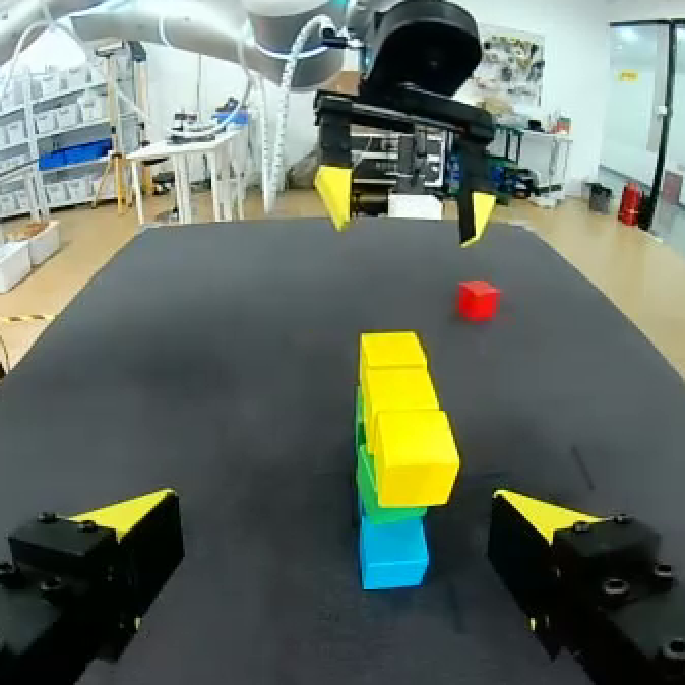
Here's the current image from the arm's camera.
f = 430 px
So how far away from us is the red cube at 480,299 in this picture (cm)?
42 cm

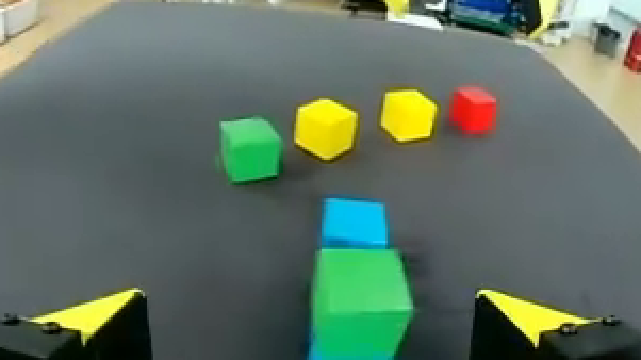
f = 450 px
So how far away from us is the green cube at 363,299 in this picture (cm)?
14 cm

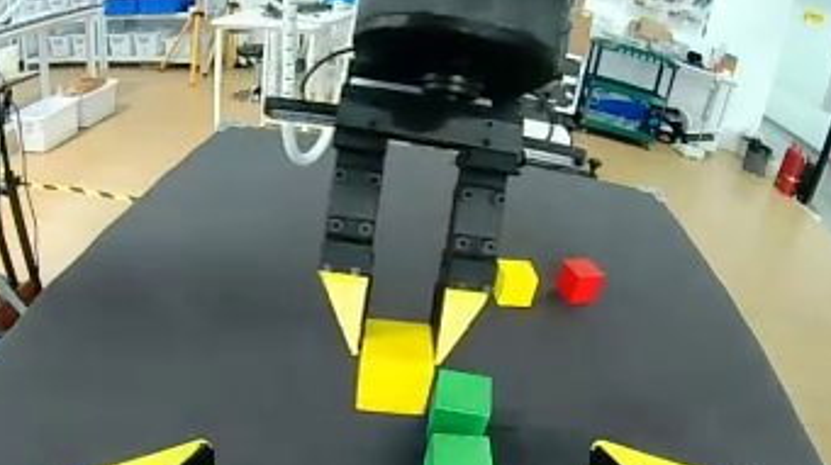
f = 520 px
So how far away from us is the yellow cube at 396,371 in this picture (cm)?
22 cm

